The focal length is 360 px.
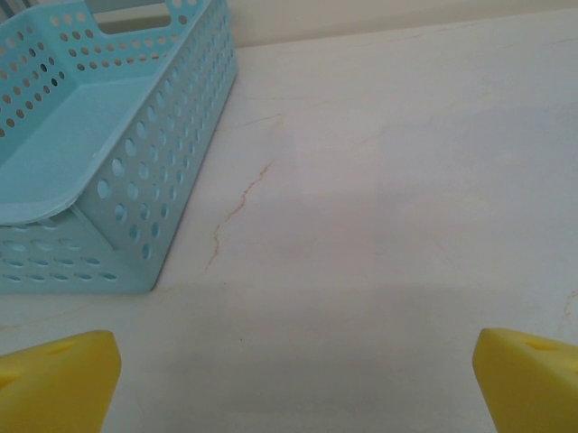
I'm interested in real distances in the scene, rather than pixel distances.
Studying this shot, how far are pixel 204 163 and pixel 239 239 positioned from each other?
8.6cm

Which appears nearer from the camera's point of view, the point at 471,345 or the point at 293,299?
the point at 471,345

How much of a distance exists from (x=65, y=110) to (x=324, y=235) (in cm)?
31.9

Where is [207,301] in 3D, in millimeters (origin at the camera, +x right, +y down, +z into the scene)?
(-44, 46, 190)

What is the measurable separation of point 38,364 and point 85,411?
0.018 m

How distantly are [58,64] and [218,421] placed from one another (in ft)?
1.293

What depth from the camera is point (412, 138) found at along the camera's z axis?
257mm

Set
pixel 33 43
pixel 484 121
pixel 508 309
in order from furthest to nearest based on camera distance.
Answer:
1. pixel 33 43
2. pixel 484 121
3. pixel 508 309

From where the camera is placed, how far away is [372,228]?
20.7 centimetres

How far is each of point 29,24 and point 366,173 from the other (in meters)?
0.358

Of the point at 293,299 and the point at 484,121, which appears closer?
the point at 293,299

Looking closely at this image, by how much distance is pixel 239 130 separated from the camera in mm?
297

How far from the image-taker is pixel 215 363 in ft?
0.547

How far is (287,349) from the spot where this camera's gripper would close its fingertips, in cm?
7.8

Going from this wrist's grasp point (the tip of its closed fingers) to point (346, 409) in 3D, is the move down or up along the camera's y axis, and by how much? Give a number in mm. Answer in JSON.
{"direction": "down", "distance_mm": 45}

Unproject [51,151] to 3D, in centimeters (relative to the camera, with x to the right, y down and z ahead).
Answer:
(-21.2, -5.8, 31.3)

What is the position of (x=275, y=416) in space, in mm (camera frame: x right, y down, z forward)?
(-6, 84, 148)

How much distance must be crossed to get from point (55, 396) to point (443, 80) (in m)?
0.330

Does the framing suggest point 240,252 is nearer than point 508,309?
No

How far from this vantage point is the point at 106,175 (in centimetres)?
15.1

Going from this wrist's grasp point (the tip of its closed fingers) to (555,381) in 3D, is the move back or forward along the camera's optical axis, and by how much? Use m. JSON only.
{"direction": "back", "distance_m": 0.027}

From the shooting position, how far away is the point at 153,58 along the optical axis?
0.369 meters

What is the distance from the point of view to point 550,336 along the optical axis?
6.02 inches

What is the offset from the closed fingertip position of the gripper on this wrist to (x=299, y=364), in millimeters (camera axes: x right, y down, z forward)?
(3, 33, 67)

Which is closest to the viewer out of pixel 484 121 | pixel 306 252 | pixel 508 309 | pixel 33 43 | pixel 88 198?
pixel 88 198

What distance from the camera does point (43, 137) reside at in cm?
33.2

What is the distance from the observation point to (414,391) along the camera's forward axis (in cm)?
14.6
